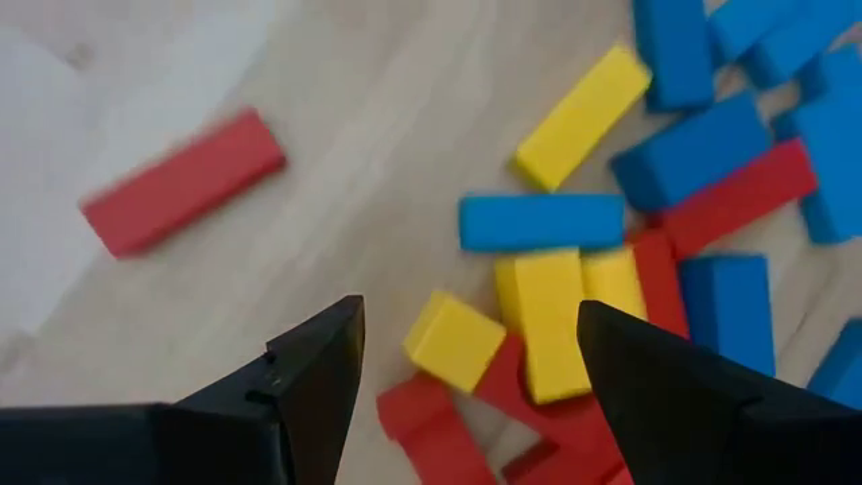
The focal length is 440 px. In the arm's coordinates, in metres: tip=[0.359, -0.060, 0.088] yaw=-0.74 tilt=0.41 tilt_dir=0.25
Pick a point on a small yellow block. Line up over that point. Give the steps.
Small yellow block: at (457, 341)
Spot straight below the gripper: (410, 287)
Gap right in the image ≈ 0.013 m
Gap up in the image ≈ -0.019 m
Image right, in the arm's axes = (cos(yaw), sin(yaw)) = (cos(-0.74), sin(-0.74)) = (0.738, -0.674)
Image up, in the arm's axes = (-sin(yaw), cos(yaw)) = (0.674, 0.738)
Move = gap right * image right + gap up * image up = 0.013 * (0.738, -0.674) + (-0.019) * (0.674, 0.738) = (-0.003, -0.023) m
Goal = tip + move = (0.359, -0.060) + (-0.003, -0.023) = (0.356, -0.083) m
Distance to move = sqrt((-0.003)^2 + (-0.023)^2) = 0.023 m
Lined up already (within 0.02 m)? 0.023 >= 0.02, so no
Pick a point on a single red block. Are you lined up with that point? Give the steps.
Single red block: at (182, 182)
Spot straight below the gripper: (410, 287)
Gap right in the image ≈ -0.091 m
Gap up in the image ≈ 0.045 m
Image right, in the arm's axes = (cos(yaw), sin(yaw)) = (cos(-0.74), sin(-0.74)) = (0.738, -0.674)
Image up, in the arm's axes = (-sin(yaw), cos(yaw)) = (0.674, 0.738)
Move = gap right * image right + gap up * image up = -0.091 * (0.738, -0.674) + 0.045 * (0.674, 0.738) = (-0.037, 0.095) m
Goal = tip + move = (0.359, -0.060) + (-0.037, 0.095) = (0.322, 0.035) m
Distance to move = sqrt((-0.037)^2 + 0.095^2) = 0.102 m
Lined up (within 0.02 m)? 0.102 >= 0.02, so no
